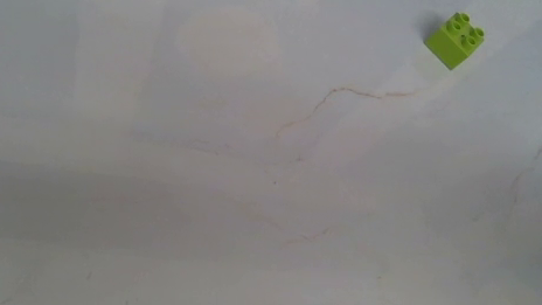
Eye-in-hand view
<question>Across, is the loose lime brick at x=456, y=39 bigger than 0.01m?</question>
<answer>Yes.</answer>
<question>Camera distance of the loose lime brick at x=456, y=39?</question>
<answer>Approx. 0.349m.</answer>
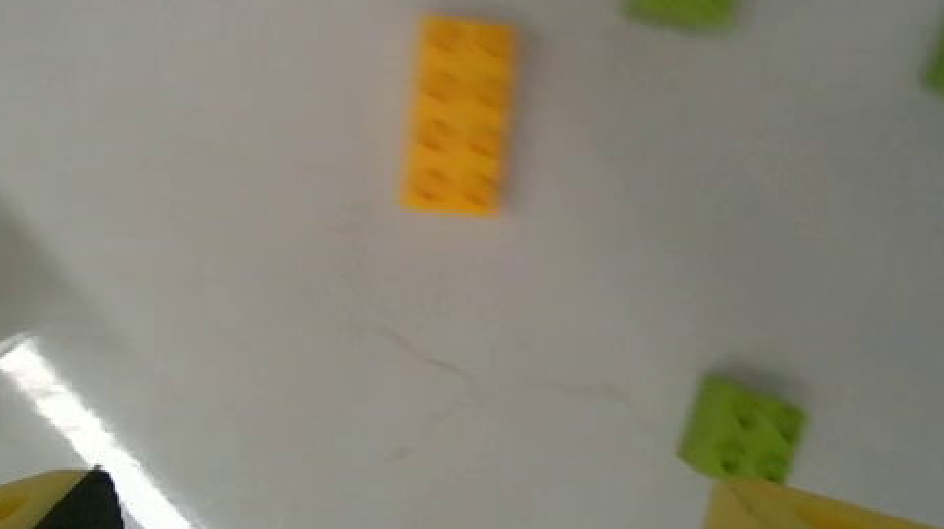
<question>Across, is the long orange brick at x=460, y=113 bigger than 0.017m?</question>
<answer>Yes.</answer>
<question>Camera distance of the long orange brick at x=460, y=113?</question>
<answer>Approx. 0.262m.</answer>
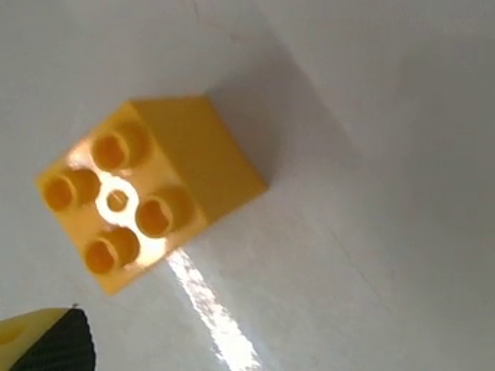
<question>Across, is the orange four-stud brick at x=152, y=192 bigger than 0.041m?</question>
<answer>No.</answer>
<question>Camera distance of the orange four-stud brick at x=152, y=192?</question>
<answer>Approx. 0.115m.</answer>
